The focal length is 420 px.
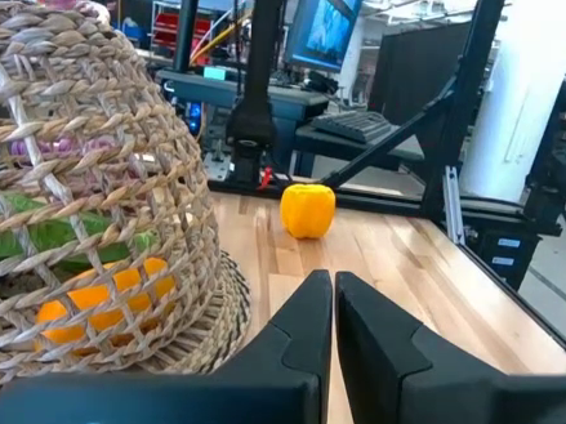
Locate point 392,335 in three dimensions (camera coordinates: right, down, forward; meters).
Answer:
(0.018, 0.021, 0.069)

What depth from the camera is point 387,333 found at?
7.0 centimetres

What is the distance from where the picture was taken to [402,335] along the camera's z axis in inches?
2.71

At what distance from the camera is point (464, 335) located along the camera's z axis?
1.196 ft

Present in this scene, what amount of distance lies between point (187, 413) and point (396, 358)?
37mm

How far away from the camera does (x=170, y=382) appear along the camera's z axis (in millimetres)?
35

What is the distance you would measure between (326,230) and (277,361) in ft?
1.52

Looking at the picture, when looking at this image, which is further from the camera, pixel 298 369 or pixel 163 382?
pixel 298 369

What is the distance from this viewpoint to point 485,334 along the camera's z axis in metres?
0.37

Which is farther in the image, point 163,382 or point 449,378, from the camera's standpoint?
point 449,378

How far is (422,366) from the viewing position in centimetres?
5.9

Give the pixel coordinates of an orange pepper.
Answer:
(107, 300)

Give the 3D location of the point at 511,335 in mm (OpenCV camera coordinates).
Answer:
(210, 114, 374)

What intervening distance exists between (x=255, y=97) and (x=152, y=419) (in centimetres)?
61.4

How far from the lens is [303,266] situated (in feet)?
1.44

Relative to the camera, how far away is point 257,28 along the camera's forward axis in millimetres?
583

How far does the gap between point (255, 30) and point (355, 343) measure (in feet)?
1.90
